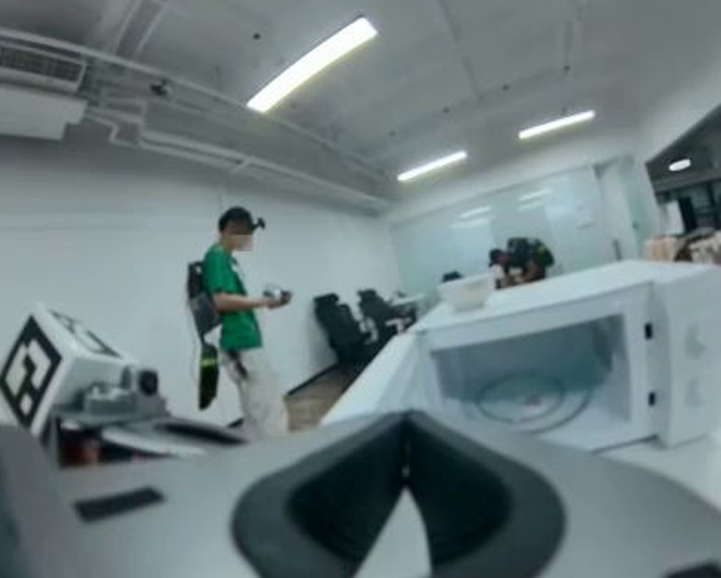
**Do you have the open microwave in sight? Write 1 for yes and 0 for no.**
1

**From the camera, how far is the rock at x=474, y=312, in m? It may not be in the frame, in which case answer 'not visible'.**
not visible

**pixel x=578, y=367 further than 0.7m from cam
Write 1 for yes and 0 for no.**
0

